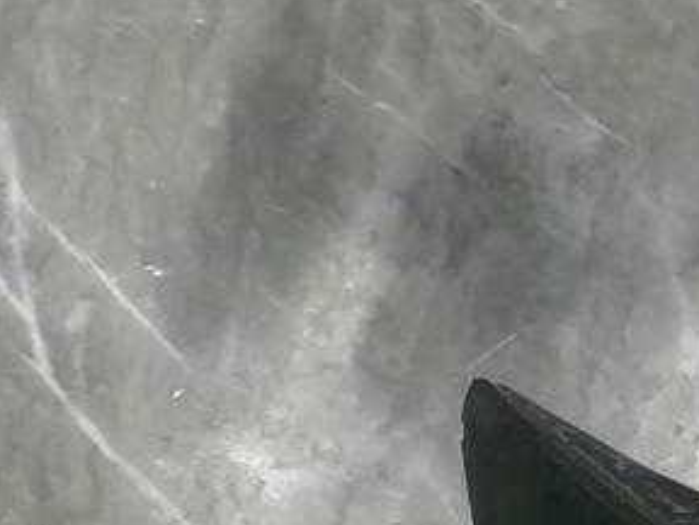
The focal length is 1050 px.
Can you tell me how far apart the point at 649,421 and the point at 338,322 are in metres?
0.069

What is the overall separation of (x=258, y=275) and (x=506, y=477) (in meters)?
0.118

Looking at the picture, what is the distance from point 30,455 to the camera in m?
0.255

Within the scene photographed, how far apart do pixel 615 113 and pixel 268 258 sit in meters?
0.080

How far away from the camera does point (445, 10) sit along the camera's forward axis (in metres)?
0.226

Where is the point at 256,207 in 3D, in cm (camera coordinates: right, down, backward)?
(-2.2, -1.2, -23.8)

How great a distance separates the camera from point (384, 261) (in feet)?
0.773

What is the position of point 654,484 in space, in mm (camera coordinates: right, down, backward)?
(29, 22, -108)

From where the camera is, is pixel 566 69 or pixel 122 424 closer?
pixel 566 69

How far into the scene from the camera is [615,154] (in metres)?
0.226

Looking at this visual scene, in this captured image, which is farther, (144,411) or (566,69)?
(144,411)

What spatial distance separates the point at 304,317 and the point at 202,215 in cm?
3.3

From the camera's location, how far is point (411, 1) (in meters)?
0.227

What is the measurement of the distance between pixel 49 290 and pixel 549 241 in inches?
4.59

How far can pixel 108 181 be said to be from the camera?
242 millimetres

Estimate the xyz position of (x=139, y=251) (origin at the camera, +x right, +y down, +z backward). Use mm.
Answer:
(-50, -3, -243)

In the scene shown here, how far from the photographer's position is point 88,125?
24.1 cm

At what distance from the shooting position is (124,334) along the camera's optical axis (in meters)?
0.247

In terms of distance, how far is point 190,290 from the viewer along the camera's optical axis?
0.798 feet

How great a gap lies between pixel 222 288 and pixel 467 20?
8.0 centimetres
